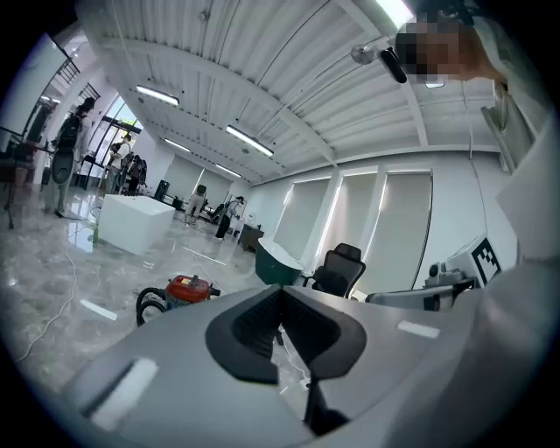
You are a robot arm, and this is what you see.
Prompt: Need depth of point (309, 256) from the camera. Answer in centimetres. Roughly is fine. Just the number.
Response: 253

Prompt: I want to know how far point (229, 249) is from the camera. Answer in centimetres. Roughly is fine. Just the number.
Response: 347

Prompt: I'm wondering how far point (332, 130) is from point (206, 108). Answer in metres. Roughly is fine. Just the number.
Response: 2.87

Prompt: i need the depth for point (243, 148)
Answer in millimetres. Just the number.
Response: 3151

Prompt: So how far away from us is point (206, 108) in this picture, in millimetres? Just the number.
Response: 2290

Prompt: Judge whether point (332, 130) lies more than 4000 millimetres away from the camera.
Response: no

